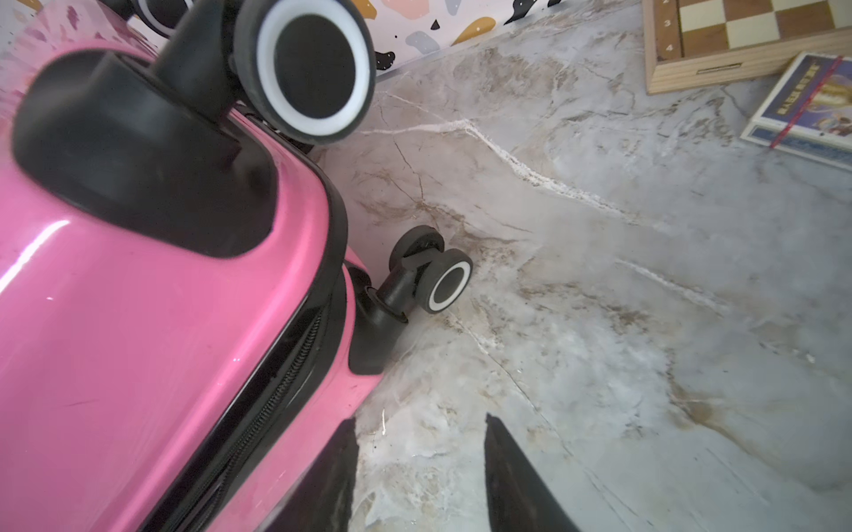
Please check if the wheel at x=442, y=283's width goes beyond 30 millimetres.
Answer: Yes
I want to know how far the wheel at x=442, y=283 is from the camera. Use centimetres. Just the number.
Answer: 23.1
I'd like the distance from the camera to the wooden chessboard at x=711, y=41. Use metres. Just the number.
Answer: 0.221
